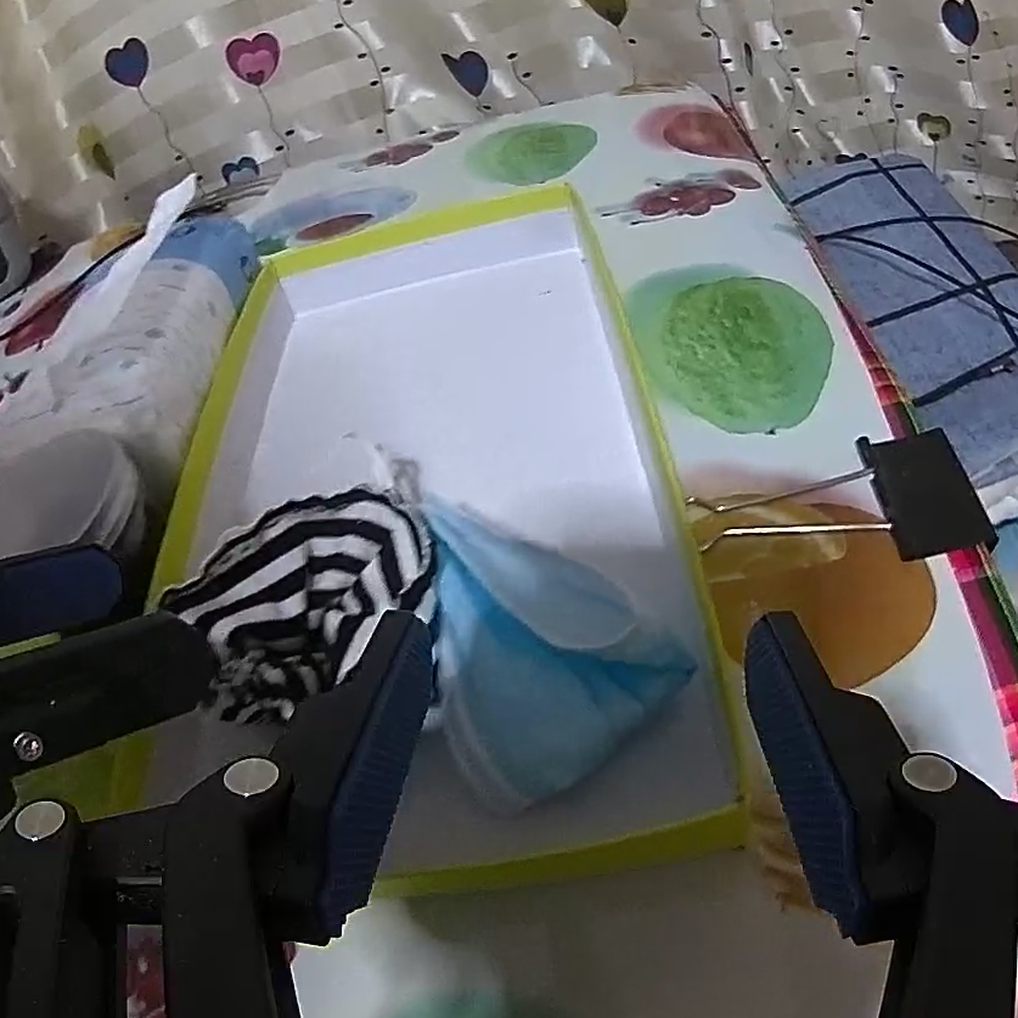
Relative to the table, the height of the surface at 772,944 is 0.0cm.
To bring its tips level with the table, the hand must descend 6.0cm.
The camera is 17.5cm above the table.
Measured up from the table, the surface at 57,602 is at 7.5cm.
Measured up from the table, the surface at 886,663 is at 0.0cm.
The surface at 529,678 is 2.8cm above the table.
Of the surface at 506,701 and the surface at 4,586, the surface at 4,586 is higher.
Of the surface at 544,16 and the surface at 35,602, the surface at 544,16 is lower.
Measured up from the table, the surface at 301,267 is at 2.4cm.
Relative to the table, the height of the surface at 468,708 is 2.7cm.
